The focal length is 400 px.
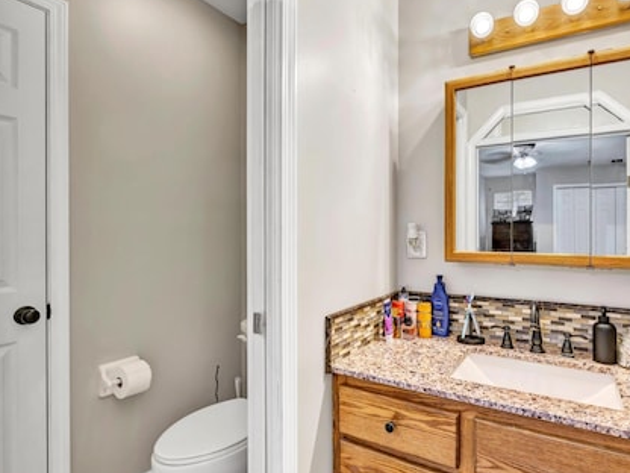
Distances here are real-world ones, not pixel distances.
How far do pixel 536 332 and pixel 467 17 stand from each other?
1291 mm

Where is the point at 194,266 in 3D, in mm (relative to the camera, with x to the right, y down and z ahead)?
(-621, 154, 2216)

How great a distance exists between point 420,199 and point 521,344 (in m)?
0.71

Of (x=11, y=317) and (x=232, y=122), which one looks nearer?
(x=11, y=317)

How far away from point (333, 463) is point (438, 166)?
120 cm

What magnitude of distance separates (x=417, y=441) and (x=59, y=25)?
1.98m

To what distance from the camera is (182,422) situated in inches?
73.4

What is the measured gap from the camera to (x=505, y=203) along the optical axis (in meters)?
1.46

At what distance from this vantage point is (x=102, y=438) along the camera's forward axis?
6.07 ft

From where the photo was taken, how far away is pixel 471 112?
1.53 metres

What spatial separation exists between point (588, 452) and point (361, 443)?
646mm

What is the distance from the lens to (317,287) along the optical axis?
1.30 meters

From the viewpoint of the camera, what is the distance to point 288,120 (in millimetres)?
1184

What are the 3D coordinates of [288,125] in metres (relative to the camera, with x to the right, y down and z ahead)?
(-0.07, -0.33, 1.18)

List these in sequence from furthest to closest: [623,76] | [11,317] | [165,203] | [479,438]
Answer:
[165,203], [11,317], [623,76], [479,438]

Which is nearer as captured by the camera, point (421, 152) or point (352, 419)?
point (352, 419)

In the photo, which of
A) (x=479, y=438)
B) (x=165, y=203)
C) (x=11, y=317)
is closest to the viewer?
(x=479, y=438)

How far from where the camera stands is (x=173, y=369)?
6.96 feet

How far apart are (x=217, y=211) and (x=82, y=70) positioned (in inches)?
34.6

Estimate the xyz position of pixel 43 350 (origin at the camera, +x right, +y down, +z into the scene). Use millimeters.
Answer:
(-1005, 428, 1654)

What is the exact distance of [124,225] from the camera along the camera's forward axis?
75.6 inches

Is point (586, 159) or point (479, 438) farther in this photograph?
point (586, 159)

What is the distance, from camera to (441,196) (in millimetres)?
1635
